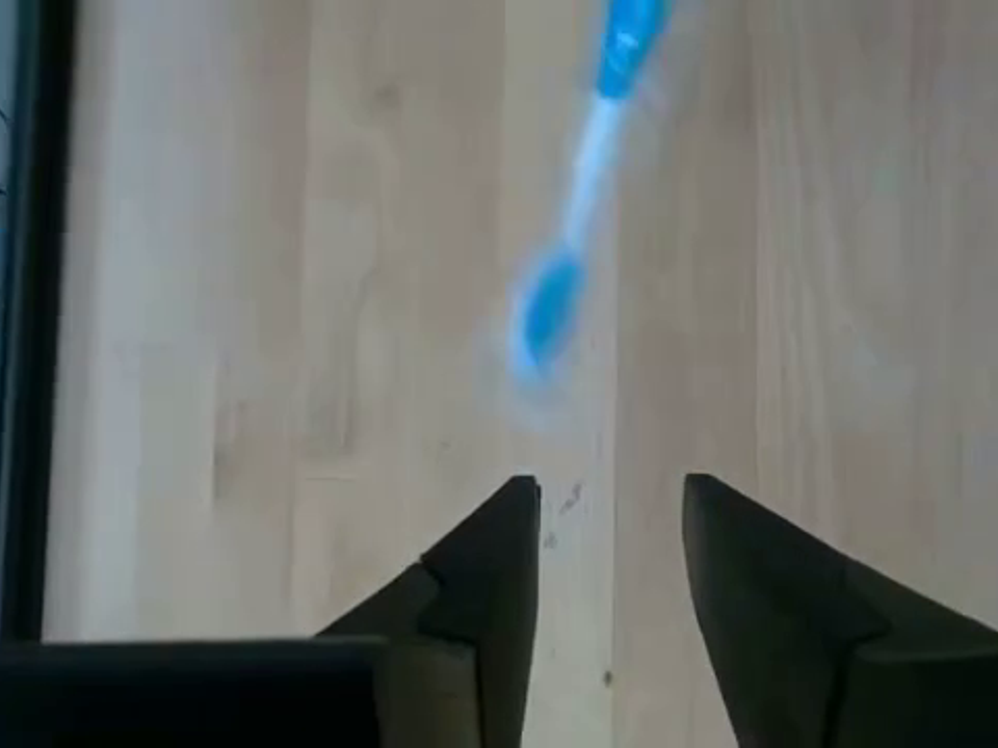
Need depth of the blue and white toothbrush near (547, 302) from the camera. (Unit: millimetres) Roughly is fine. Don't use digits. two hundred forty-six millimetres
